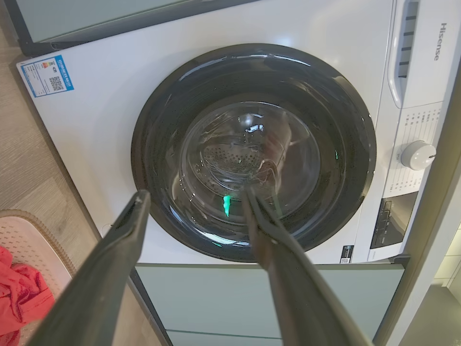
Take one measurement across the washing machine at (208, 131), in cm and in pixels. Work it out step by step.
Actual span ≈ 81.8 cm
Edges: (49, 132), (438, 131)
Span in pixels = √((438 - 49)² + (132 - 131)²) = 389 px
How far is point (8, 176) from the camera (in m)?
0.485
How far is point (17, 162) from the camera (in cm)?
50.6
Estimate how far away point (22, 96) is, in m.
0.530
